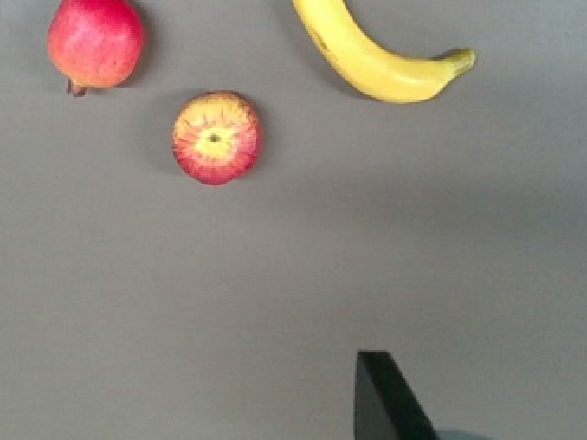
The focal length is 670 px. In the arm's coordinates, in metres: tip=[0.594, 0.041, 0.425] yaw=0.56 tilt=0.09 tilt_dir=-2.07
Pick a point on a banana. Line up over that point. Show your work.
Banana: at (388, 77)
Spot straight below the gripper: (223, 150)
Gap right in the image ≈ 0.131 m
Gap up in the image ≈ 0.053 m
Image right, in the arm's axes = (cos(yaw), sin(yaw)) = (cos(0.56), sin(0.56)) = (0.847, 0.531)
Image up, in the arm's axes = (-sin(yaw), cos(yaw)) = (-0.531, 0.847)
Move = gap right × image right + gap up × image up = 0.131 × (0.847, 0.531) + 0.053 × (-0.531, 0.847) = (0.083, 0.114) m
Goal = tip + move = (0.594, 0.041) + (0.083, 0.114) = (0.677, 0.155) m
Distance to move = √(0.083² + 0.114²) = 0.141 m
Lined up to begin with (within 0.02 m)? 0.141 ≥ 0.02, so no
